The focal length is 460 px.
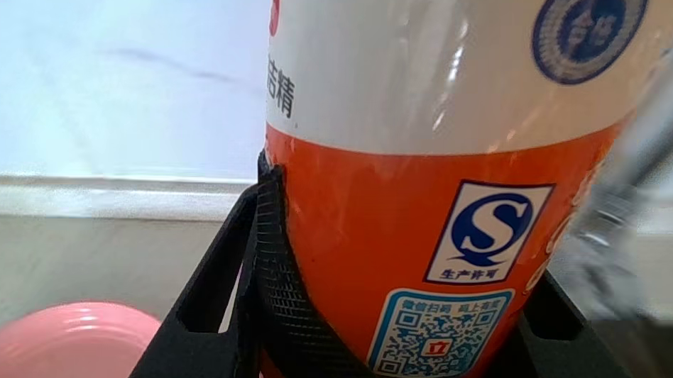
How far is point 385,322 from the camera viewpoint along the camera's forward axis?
0.071 m

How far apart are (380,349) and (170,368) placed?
0.034m

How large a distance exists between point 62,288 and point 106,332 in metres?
0.060

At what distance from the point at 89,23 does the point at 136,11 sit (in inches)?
1.26

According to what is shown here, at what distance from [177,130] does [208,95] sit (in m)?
0.045

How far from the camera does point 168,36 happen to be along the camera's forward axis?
29.5 cm

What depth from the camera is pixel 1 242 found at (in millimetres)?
376

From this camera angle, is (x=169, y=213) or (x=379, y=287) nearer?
(x=379, y=287)

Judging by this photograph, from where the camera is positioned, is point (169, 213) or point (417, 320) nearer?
point (417, 320)

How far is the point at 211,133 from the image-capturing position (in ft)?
1.180

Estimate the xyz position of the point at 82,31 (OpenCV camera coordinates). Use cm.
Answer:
(-16.0, -9.9, 28.9)

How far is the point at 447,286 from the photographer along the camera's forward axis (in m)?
0.066

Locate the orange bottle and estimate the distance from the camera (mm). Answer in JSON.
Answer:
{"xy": [433, 227], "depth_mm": 62}

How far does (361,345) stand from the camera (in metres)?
0.074

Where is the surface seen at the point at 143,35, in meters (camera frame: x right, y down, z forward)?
(-0.123, -0.097, 0.294)

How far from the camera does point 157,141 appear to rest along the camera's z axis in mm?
364

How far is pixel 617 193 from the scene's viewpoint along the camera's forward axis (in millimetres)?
346

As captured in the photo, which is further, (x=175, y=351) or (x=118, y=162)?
(x=118, y=162)
